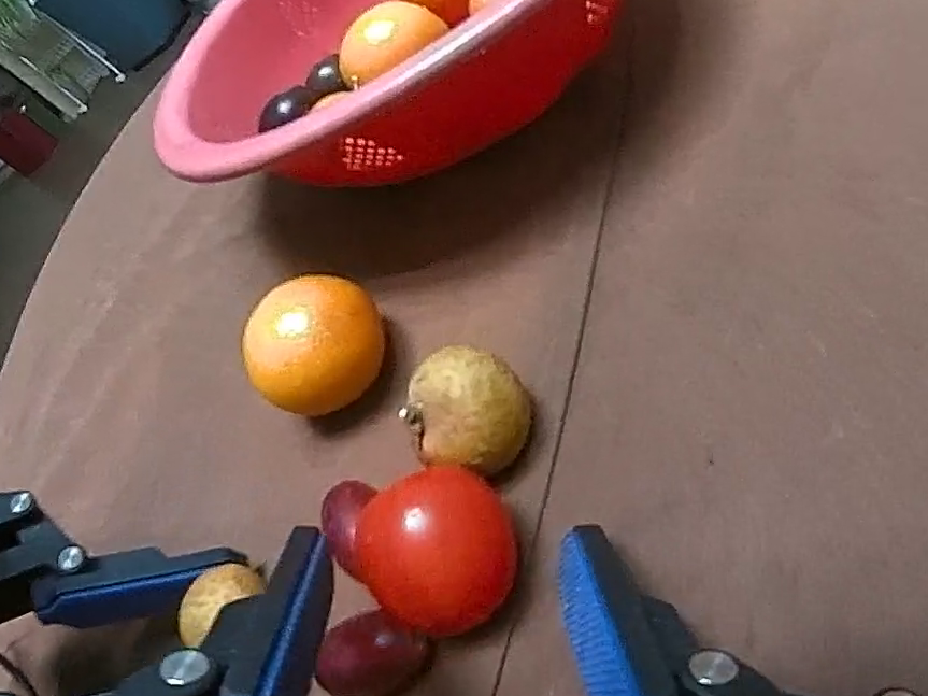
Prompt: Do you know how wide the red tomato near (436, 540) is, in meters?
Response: Roughly 0.030 meters.

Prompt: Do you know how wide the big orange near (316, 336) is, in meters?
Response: Roughly 0.037 meters.

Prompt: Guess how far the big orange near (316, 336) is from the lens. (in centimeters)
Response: Close to 15.4 centimeters.

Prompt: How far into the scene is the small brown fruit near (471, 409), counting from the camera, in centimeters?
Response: The camera is 12.9 centimeters from the small brown fruit near (471, 409).

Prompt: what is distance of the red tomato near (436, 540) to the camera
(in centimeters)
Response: Around 11.4 centimeters.

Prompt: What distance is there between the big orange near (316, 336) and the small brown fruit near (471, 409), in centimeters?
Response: I'd say 4.6 centimeters.

